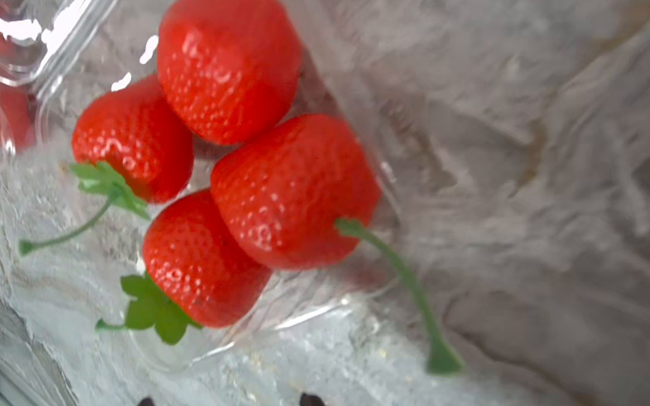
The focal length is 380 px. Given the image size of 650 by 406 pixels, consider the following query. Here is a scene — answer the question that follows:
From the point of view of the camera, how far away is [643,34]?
0.09 metres

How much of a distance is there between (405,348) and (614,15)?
0.292 feet

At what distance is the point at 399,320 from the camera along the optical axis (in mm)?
122

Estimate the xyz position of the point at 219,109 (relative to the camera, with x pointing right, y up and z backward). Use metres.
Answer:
(-0.027, 0.022, -0.089)

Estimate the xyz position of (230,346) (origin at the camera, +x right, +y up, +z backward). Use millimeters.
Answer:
(-41, -57, -153)

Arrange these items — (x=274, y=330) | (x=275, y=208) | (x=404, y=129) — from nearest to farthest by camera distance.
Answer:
(x=275, y=208), (x=404, y=129), (x=274, y=330)

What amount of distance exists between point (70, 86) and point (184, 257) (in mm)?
126

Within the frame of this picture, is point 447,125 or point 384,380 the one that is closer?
point 447,125

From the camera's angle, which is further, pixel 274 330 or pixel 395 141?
pixel 274 330

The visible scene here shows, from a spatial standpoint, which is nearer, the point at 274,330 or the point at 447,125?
the point at 447,125

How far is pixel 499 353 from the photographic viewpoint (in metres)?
0.11

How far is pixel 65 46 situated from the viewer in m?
0.16

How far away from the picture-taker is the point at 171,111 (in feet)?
0.34

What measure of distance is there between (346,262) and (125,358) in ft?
0.48

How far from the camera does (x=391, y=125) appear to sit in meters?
0.11

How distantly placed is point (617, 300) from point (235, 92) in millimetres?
97

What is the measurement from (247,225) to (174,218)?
28 millimetres

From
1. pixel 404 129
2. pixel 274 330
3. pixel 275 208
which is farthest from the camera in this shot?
pixel 274 330

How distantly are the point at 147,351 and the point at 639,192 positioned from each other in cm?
19.1

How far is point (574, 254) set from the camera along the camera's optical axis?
0.338 feet

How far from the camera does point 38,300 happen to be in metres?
0.22

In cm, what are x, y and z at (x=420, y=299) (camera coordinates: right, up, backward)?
(2.5, -2.5, -11.5)

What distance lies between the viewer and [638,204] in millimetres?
97
